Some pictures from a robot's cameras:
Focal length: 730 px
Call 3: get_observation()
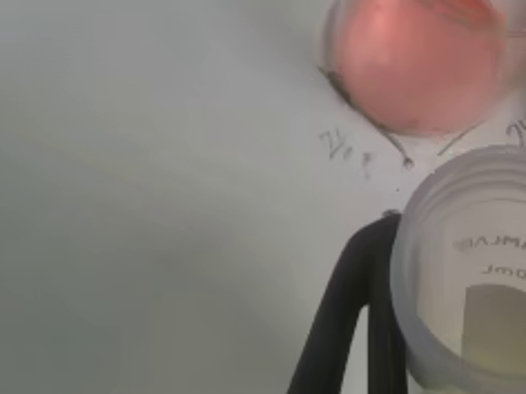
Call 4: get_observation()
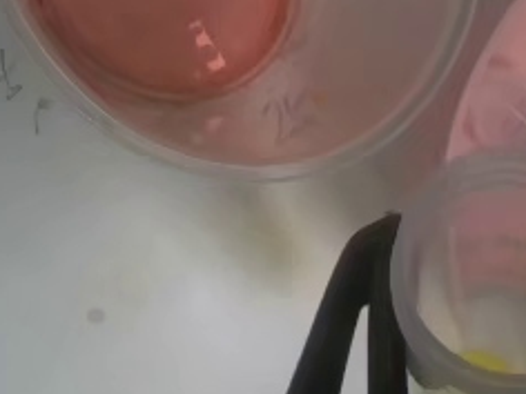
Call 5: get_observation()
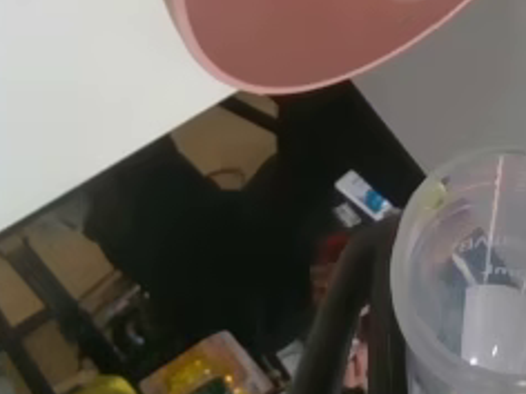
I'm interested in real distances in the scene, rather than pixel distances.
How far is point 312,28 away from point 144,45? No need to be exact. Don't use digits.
nine centimetres
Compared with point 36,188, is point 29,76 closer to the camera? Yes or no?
yes
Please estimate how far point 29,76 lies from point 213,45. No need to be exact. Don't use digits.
eleven centimetres
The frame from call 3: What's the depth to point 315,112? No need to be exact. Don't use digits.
twenty-nine centimetres
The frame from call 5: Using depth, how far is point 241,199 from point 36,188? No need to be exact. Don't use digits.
ninety-one centimetres
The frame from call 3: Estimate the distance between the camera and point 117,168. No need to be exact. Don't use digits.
twenty-nine centimetres
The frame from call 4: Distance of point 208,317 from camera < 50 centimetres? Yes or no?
yes
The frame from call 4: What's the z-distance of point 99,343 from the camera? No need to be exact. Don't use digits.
twenty-three centimetres
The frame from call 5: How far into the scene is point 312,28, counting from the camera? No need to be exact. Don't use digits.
twenty-five centimetres
